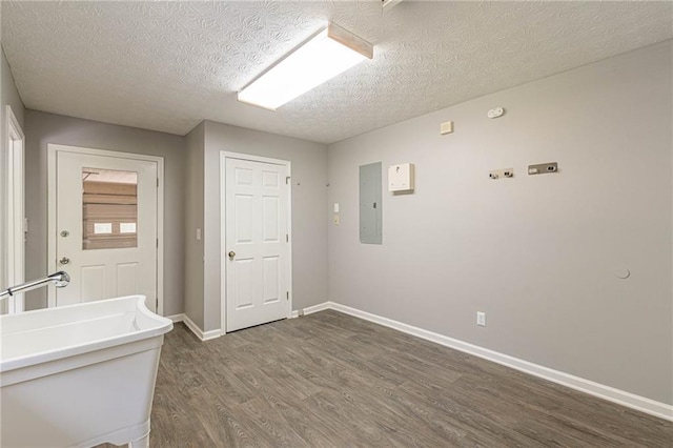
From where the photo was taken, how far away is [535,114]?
2543 mm

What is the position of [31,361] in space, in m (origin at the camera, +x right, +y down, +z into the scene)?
(-1.06, 0.48, 1.06)

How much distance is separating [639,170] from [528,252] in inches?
36.0

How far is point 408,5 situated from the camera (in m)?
1.67

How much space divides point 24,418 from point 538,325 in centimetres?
317

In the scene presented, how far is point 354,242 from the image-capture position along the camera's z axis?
13.8 ft

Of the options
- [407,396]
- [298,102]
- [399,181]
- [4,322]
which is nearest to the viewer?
[4,322]

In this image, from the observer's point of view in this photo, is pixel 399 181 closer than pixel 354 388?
No

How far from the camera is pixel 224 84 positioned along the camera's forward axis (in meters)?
2.56

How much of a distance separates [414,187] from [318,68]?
175 cm

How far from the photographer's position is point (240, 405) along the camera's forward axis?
2201 millimetres

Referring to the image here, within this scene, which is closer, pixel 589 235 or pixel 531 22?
pixel 531 22

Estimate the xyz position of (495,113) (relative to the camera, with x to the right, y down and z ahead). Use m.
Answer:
(1.43, -1.00, 2.75)

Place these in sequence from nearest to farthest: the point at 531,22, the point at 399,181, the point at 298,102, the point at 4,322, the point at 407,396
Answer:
the point at 4,322
the point at 531,22
the point at 407,396
the point at 298,102
the point at 399,181

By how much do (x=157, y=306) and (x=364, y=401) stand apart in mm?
2984

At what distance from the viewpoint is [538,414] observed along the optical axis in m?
2.05

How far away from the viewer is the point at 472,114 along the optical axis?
2.94m

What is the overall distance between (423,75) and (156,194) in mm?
3397

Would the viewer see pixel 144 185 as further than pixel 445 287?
Yes

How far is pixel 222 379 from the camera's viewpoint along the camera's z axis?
256 centimetres

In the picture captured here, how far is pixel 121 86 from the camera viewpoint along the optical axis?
8.46 feet

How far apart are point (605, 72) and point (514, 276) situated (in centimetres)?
168

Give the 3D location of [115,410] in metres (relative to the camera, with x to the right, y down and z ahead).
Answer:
(-0.93, 0.78, 1.28)
